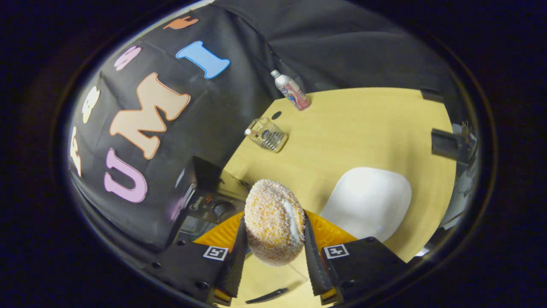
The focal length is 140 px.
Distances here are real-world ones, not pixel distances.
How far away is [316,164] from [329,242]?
0.252m

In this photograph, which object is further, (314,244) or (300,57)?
(300,57)

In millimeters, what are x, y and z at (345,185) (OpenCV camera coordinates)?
(125, 54, 230)

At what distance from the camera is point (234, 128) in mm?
693

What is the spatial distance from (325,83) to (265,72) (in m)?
0.394

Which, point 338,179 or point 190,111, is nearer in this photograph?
point 338,179

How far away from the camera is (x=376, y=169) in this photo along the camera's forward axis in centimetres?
20.1

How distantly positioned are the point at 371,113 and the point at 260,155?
1.312 feet

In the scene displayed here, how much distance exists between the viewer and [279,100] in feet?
2.457

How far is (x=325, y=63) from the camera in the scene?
1.919ft

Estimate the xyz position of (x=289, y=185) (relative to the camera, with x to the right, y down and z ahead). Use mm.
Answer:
(29, 71, 329)

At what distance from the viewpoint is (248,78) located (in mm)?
637

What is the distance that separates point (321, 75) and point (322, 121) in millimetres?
585

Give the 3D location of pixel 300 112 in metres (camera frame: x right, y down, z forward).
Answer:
(0.091, -0.211, 0.517)

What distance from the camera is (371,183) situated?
0.195 metres

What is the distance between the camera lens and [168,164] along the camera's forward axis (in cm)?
54.6

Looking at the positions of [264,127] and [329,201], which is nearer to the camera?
[329,201]

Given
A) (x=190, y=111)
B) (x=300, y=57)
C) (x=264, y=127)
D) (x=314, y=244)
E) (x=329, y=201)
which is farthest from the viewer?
(x=300, y=57)

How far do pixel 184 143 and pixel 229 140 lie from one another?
238mm

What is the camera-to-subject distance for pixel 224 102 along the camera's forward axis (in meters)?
0.622

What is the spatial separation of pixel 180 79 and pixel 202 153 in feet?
1.541

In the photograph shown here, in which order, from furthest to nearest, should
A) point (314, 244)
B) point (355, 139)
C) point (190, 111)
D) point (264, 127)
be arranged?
point (190, 111) → point (264, 127) → point (355, 139) → point (314, 244)

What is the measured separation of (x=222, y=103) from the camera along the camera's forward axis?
61.8 centimetres
